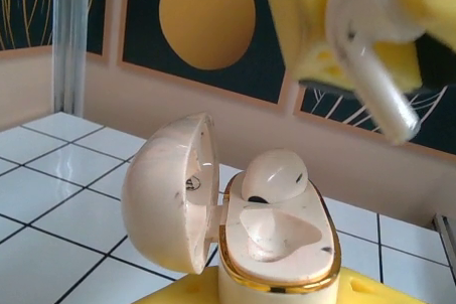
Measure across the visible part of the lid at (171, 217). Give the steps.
Real size ≈ 2.9 cm
Edges: (167, 124), (174, 270)
Size in pixels = √((174 - 167)² + (270 - 124)²) = 146 px
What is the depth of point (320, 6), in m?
0.070
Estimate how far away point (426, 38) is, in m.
0.121
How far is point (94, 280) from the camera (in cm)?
38.8
